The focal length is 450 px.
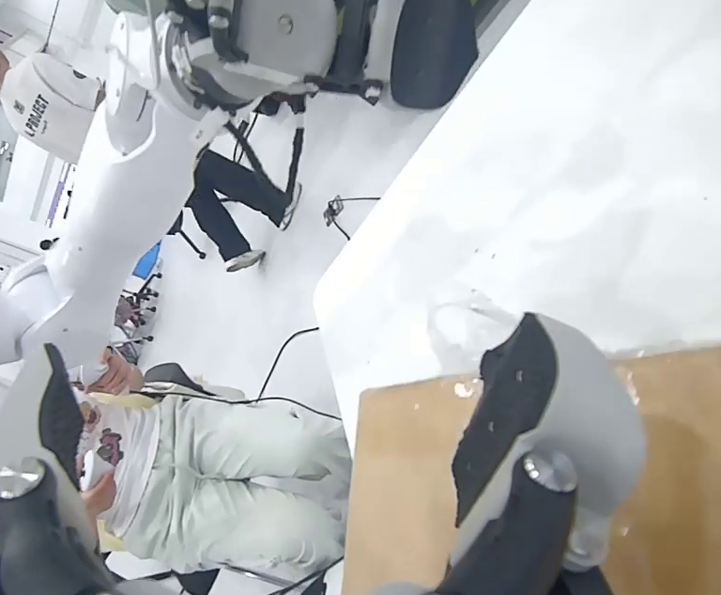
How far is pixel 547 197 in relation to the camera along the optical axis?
1.324 feet

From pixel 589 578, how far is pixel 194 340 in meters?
3.080

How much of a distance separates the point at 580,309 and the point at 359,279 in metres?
0.304

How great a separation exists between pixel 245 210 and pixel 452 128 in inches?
103.14

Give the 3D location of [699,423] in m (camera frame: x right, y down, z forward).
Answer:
(0.092, 0.034, 0.127)

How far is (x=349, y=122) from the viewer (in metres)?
2.182

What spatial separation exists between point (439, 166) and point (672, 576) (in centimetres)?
47.1

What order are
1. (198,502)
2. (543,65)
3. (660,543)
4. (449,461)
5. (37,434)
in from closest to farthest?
(37,434)
(660,543)
(449,461)
(543,65)
(198,502)

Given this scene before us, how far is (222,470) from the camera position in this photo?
0.907 metres

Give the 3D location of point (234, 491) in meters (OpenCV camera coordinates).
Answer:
(-0.267, 0.407, 0.884)

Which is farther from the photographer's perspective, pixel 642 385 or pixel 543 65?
pixel 543 65

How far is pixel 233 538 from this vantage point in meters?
0.826

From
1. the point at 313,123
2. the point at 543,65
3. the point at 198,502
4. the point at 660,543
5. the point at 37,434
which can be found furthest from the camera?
the point at 313,123

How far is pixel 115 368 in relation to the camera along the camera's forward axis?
971mm

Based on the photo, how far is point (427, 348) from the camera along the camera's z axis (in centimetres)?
46.1

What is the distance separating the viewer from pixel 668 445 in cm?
13.1

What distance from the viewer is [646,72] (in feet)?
1.218

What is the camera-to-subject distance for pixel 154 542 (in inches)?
33.16

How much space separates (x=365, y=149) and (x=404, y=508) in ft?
6.323

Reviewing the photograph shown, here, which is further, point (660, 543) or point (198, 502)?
point (198, 502)

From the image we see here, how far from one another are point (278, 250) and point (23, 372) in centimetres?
230.8

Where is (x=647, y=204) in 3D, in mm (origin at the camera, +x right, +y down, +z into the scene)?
(197, -64, 332)
